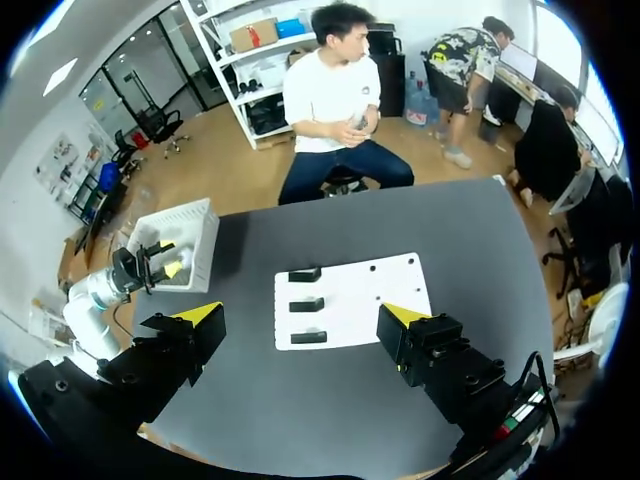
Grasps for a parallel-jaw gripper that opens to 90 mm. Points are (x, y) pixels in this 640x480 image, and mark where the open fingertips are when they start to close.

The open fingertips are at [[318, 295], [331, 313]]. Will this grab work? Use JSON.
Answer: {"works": true}

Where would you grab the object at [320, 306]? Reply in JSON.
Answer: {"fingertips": [[308, 298], [309, 318]]}

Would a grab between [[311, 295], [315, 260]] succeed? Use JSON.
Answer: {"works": true}

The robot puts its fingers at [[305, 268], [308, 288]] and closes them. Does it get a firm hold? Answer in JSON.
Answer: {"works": true}

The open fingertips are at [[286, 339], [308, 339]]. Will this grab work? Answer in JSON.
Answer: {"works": false, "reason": "finger_hits_object"}

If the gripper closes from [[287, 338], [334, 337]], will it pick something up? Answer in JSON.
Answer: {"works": true}

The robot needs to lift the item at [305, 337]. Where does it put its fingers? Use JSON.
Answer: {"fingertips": [[309, 327], [311, 349]]}

